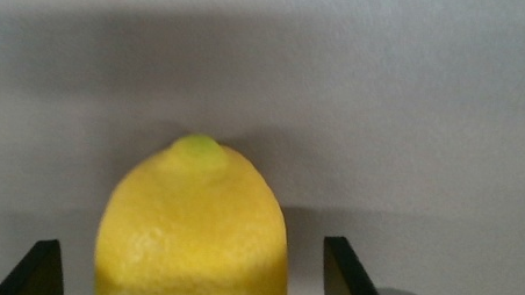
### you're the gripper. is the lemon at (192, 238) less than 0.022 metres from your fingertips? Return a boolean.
False

